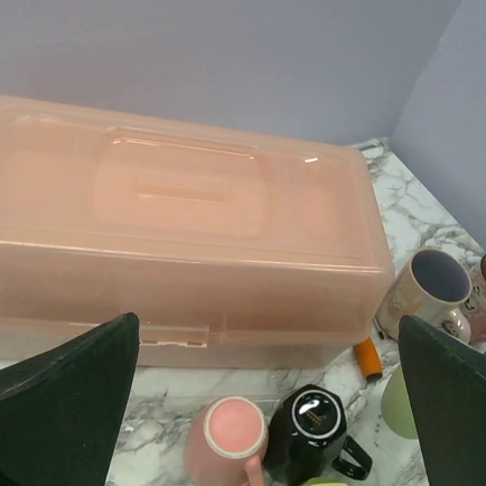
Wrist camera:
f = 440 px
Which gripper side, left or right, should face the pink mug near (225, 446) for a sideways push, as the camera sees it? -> left
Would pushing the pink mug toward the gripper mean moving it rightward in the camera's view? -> yes
